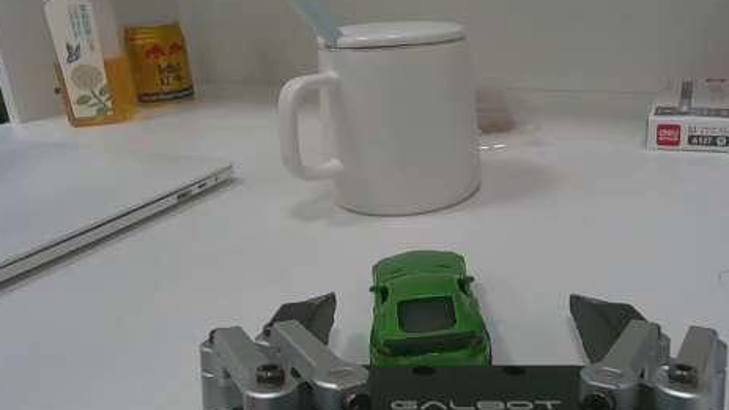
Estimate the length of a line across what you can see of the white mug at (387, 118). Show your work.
Real span ≈ 10.7 cm
Edge pixels: (278, 124), (475, 114)
Span in the image = √((475 − 278)² + (124 − 114)²) = 197 px
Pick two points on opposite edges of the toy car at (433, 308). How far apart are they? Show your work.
Real span ≈ 3.5 cm
Edge pixels: (373, 308), (477, 308)
Span in the image = 477 − 373 = 104 px
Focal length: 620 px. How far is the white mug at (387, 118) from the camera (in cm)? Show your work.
Distance = focal length × real span ÷ span in the image = 620 × 10.7 ÷ 197 = 33.7 cm
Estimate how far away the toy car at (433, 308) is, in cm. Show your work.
Distance = focal length × real span ÷ span in the image = 620 × 3.5 ÷ 104 = 20.9 cm
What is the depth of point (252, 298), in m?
0.261
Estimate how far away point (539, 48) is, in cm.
61.3
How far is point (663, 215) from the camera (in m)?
0.312
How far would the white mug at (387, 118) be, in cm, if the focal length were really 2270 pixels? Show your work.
Distance = focal length × real span ÷ span in the image = 2270 × 10.7 ÷ 197 = 123.3 cm
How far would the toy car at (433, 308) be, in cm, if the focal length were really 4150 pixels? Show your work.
Distance = focal length × real span ÷ span in the image = 4150 × 3.5 ÷ 104 = 139.7 cm
